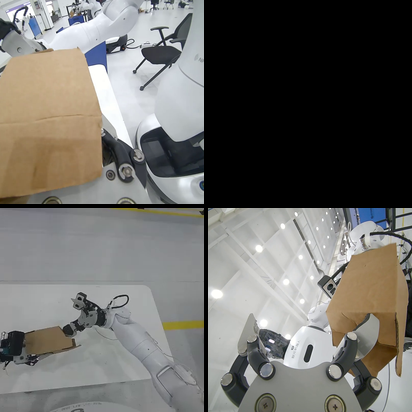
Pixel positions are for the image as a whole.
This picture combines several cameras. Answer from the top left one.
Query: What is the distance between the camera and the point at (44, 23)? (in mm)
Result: Its depth is about 5395 mm.
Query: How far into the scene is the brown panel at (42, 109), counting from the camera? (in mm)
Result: Around 64 mm.
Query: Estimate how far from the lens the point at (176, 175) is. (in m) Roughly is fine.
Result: Looks like 0.55 m.
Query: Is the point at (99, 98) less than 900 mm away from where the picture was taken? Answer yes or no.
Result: yes
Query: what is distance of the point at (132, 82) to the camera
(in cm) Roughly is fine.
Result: It's 161 cm away.
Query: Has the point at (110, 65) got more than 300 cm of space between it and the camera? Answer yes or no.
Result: no
